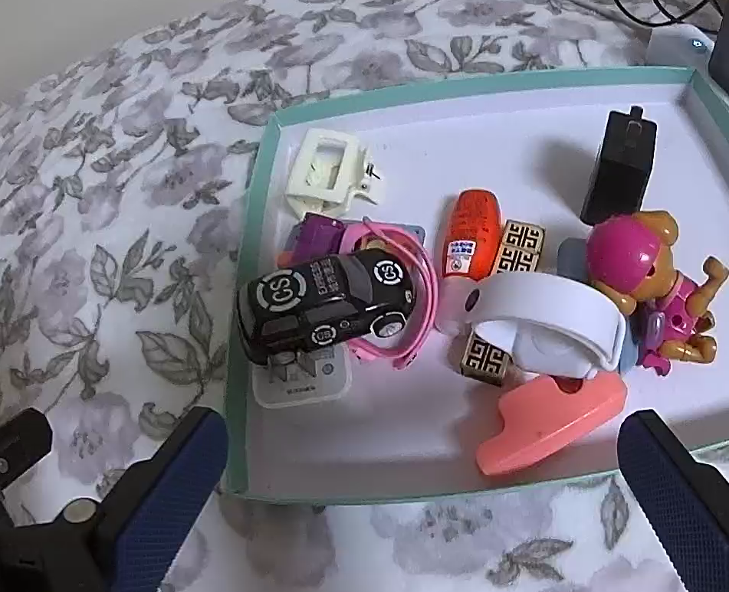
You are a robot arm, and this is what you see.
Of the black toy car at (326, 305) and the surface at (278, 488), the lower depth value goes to the black toy car at (326, 305).
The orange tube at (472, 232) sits twenty-two centimetres from the camera.
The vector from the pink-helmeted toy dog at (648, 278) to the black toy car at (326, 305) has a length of thirteen centimetres.
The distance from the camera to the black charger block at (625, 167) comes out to nineteen centimetres.
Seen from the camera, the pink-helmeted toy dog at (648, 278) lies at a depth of sixteen centimetres.
